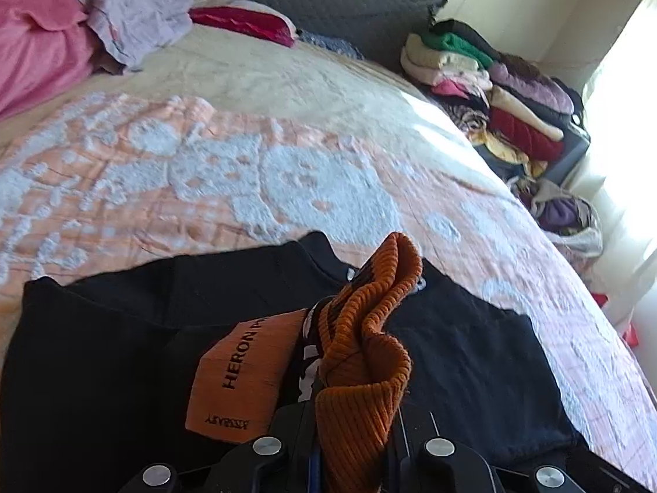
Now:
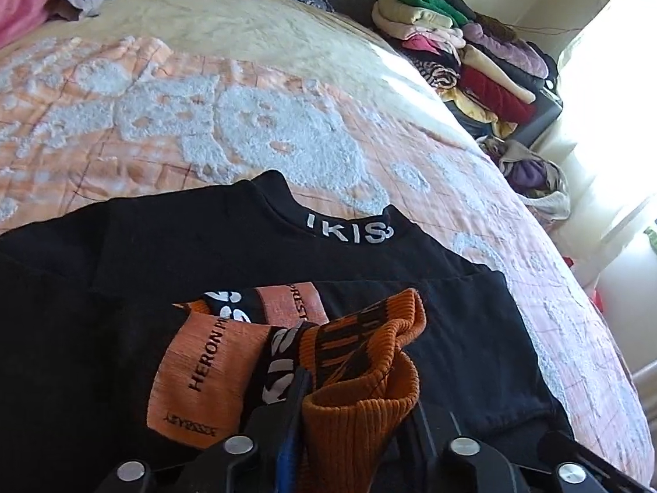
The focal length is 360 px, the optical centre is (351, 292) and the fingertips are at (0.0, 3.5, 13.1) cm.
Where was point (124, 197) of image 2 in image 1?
[186, 254]
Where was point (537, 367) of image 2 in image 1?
[560, 403]
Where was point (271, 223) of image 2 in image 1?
[316, 278]
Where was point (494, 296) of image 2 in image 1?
[520, 338]
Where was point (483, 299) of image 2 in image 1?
[509, 342]
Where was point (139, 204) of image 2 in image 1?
[200, 261]
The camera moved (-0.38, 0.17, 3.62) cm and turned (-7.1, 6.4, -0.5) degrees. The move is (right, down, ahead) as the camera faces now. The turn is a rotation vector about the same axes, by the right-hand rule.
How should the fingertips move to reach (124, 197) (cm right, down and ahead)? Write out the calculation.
Same point in image 1: (186, 254)
Lens distortion: too large to triangulate
Depth ≈ 19.0 cm
Right of the camera ≈ -14.4 cm
Down from the camera ≈ -6.0 cm
From the fingertips = (right, down, depth) - fingertips = (-14.4, -6.0, 19.0) - (0.0, 3.5, 13.1) = (-14.4, -9.5, 5.9) cm
Between the fingers? no
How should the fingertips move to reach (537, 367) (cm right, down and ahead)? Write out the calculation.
Same point in image 1: (560, 403)
Lens distortion: too large to triangulate
Depth ≈ 31.5 cm
Right of the camera ≈ 18.4 cm
Down from the camera ≈ 7.4 cm
From the fingertips = (right, down, depth) - fingertips = (18.4, 7.4, 31.5) - (0.0, 3.5, 13.1) = (18.4, 3.9, 18.4) cm
Between the fingers? no
